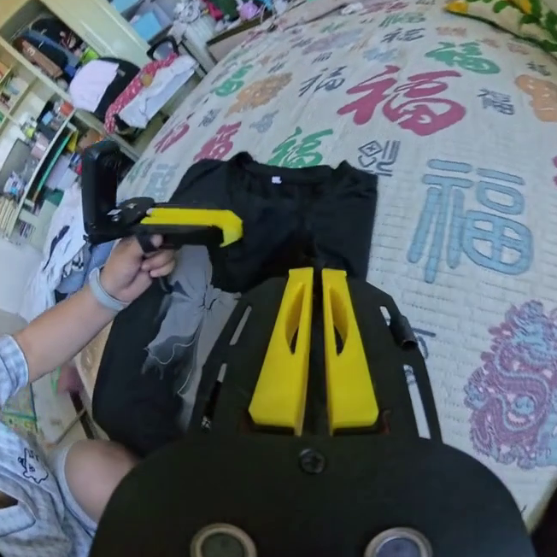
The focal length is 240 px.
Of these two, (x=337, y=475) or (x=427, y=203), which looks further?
(x=427, y=203)

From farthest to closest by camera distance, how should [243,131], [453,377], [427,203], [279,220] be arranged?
[243,131] → [279,220] → [427,203] → [453,377]

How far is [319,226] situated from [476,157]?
0.19 meters

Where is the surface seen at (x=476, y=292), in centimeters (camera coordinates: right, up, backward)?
(15.9, -1.2, -15.1)

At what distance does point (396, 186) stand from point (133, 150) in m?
2.09

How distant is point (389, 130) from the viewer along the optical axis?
23.6 cm

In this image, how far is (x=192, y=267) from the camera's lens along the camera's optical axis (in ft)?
1.01

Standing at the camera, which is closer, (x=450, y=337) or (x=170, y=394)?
(x=450, y=337)

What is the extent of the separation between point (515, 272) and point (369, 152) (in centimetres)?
19.9

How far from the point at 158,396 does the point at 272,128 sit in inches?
16.83

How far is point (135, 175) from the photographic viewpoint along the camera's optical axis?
59.6 centimetres

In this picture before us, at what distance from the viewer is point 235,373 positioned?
0.07 m

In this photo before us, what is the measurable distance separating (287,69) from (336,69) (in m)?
0.15

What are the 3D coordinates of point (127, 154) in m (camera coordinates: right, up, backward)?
(-1.221, 0.950, -1.560)

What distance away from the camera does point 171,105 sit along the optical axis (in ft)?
3.74

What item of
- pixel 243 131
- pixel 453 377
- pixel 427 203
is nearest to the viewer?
pixel 453 377

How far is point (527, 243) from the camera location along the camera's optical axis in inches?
5.32

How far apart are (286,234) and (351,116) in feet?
0.64

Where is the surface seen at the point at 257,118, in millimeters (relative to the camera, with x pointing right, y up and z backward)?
(-47, 288, -380)

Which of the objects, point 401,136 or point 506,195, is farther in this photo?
point 401,136

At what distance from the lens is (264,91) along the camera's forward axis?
1.364 feet

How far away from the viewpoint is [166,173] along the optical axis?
0.48 m

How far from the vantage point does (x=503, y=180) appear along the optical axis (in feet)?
0.52
